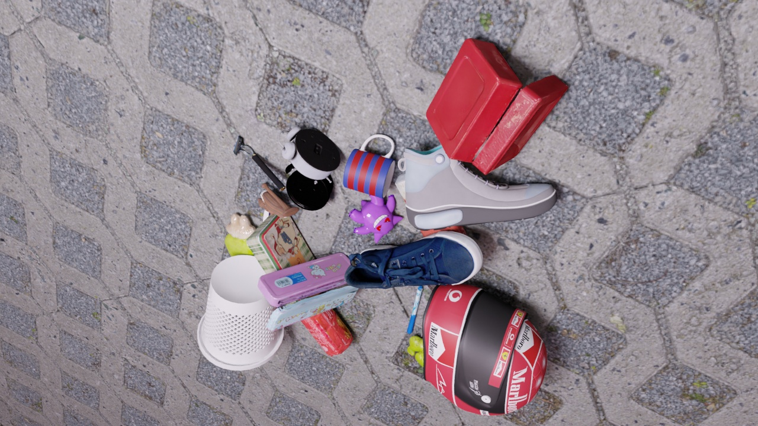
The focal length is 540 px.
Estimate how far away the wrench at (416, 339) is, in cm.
119.6
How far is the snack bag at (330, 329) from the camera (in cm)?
125.0
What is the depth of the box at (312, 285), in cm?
111.1
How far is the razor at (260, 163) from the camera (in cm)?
108.0
